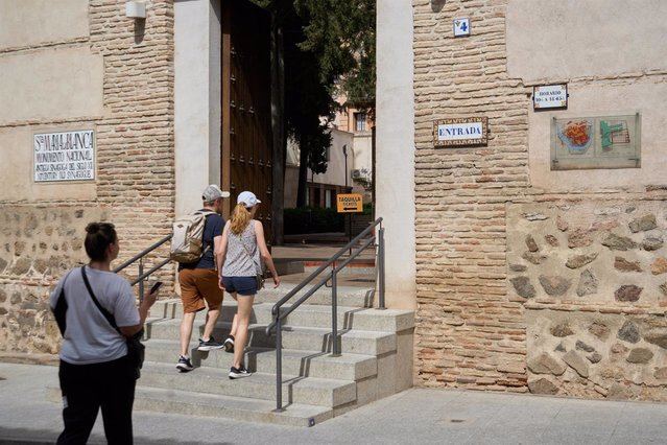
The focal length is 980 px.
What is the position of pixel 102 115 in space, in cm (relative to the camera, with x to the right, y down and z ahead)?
(-293, -136, 1243)

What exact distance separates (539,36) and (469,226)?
2.08 meters

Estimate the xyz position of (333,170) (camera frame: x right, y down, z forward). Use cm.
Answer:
(0, -333, 6297)

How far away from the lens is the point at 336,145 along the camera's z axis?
6169 cm

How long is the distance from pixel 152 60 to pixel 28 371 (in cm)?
407

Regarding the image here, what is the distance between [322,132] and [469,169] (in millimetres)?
24071

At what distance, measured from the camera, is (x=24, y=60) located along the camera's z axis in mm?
13086

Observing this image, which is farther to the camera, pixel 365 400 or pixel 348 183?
pixel 348 183

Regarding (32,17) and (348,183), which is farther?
(348,183)

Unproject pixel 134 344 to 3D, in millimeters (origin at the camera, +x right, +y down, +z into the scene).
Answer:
(-1208, 737, 5922)

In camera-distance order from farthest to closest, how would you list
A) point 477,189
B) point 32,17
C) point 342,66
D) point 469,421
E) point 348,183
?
point 348,183 > point 342,66 > point 32,17 > point 477,189 > point 469,421

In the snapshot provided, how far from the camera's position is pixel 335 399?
880 cm

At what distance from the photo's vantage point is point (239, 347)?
9.23 meters

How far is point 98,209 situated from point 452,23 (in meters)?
5.08

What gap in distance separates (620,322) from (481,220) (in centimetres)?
174

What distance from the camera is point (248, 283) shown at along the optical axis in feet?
30.6

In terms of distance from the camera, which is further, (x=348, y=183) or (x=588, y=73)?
(x=348, y=183)

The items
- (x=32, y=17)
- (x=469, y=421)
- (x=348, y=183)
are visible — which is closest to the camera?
(x=469, y=421)

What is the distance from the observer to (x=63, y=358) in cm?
578

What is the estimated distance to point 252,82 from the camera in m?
12.8

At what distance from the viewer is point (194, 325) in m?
10.7

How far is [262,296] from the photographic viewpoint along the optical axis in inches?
443

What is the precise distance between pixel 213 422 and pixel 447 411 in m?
2.17
